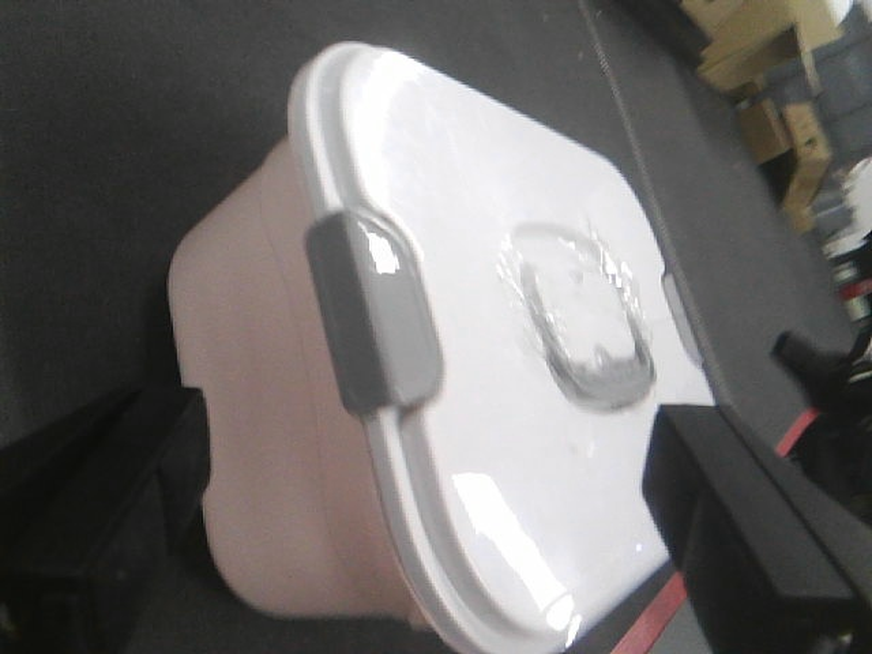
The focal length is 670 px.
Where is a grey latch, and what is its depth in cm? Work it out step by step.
Location: (383, 341)
Opposite edges: (350, 211), (398, 405)
Size in pixels = sqrt((398 - 350)^2 + (405 - 211)^2) = 200 px
Physical size: about 6.5 cm
Depth = focal length * physical size / size in pixels = 670 * 6.5 / 200 = 21.8 cm
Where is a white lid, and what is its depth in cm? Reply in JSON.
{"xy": [522, 527], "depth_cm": 22.1}
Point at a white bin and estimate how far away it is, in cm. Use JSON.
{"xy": [507, 357], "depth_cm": 24.8}
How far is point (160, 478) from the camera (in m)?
0.098
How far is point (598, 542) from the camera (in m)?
0.249
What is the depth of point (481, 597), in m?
0.199
